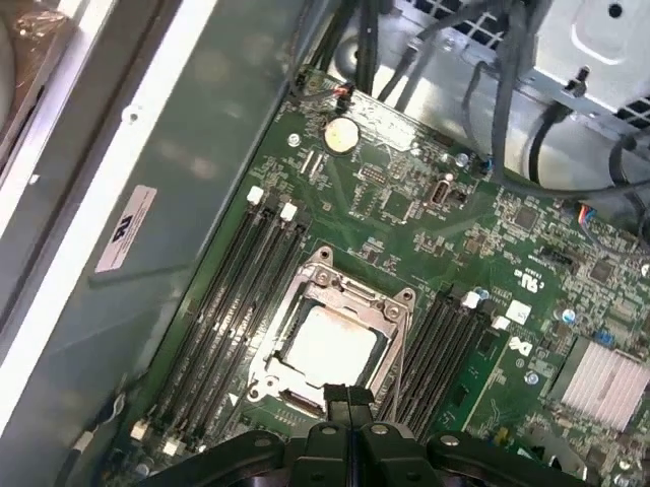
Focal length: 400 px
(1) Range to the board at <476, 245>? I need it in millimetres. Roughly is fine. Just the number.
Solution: 244
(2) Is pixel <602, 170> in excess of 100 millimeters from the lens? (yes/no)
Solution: Yes
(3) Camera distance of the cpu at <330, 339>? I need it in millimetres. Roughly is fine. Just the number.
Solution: 236
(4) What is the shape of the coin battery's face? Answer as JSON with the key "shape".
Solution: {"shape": "round"}
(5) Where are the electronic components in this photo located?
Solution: inside an open computer case
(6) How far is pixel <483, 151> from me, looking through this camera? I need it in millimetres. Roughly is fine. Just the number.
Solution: 258
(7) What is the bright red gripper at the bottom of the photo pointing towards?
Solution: The gripper is black, not red, and it points towards the processor socket.
